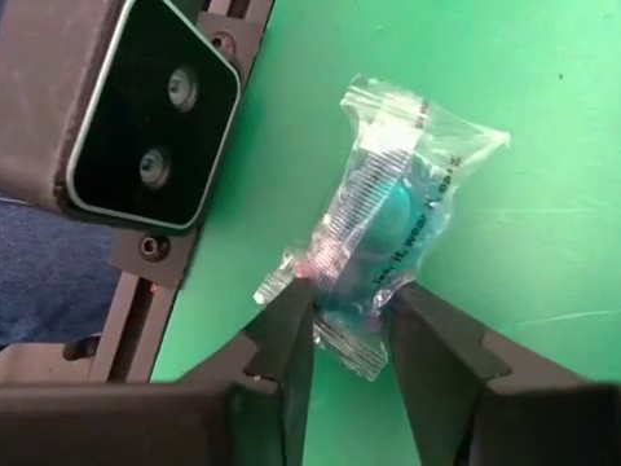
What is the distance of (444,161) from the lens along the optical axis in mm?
91

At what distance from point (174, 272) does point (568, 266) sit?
0.321ft

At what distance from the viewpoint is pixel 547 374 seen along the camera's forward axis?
6.1cm

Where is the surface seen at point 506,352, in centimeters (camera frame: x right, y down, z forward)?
(3.1, 1.9, 6.7)

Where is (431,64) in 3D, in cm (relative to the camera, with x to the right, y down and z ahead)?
(3.0, -4.1, 10.4)

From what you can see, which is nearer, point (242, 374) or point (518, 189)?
point (242, 374)

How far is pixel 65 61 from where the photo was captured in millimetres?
64

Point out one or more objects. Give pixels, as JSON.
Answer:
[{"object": "clear-wrapped blue candy", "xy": [381, 227]}]

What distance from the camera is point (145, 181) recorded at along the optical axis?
82mm

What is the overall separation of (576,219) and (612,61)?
0.120 feet

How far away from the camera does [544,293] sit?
9.6cm

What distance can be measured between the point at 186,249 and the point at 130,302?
0.079 feet

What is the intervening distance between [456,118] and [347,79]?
2.9 centimetres

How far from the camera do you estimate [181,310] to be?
11.5 cm

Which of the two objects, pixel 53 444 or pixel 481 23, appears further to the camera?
pixel 481 23

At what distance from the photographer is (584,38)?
0.096 metres

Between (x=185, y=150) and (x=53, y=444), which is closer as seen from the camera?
(x=53, y=444)

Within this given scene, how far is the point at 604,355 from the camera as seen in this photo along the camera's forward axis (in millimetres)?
93
